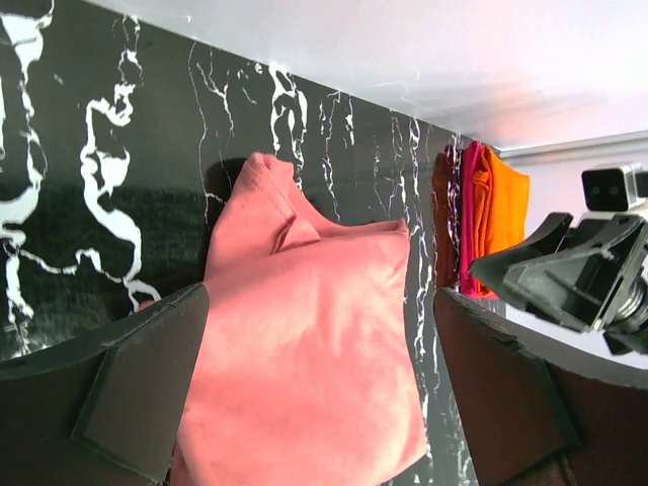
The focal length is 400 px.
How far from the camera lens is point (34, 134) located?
0.167 metres

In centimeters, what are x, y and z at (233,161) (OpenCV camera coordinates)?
(-5.8, -5.4, 25.0)

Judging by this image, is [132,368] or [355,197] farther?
[355,197]

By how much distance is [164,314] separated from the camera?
0.362ft

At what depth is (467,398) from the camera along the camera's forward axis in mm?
116

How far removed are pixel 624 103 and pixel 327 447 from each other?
0.515 m

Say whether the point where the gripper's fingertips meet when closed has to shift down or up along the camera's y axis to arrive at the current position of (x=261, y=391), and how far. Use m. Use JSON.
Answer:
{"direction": "down", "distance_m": 0.058}

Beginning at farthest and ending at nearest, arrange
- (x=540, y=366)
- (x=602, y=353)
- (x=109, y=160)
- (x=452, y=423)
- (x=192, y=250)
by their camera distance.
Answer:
(x=602, y=353) → (x=452, y=423) → (x=192, y=250) → (x=109, y=160) → (x=540, y=366)

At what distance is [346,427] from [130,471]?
0.572 feet

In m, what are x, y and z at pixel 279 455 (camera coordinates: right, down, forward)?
(-0.023, 0.106, 0.200)

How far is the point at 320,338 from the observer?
25.3cm

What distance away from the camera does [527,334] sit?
97 mm

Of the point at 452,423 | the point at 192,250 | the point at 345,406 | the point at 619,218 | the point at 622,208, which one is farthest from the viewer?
the point at 452,423

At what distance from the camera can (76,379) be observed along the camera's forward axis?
7.2 centimetres

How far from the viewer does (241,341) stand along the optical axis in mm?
203

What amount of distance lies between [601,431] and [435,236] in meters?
0.453

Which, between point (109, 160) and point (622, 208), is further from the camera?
point (622, 208)

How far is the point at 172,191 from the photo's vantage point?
8.55 inches

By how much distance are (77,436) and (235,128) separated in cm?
21.1

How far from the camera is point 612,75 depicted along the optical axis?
35.7 cm

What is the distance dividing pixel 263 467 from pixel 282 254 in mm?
118

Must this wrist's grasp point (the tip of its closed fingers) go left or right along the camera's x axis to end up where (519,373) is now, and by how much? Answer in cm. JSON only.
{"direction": "right", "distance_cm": 4.4}

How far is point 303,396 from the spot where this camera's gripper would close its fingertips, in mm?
108

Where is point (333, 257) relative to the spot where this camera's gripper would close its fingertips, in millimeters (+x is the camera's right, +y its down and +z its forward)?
(8, -12, 126)

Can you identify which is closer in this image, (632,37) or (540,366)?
(540,366)

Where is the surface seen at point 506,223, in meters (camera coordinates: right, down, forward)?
(0.279, -0.036, 0.604)

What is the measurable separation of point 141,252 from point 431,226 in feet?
1.210
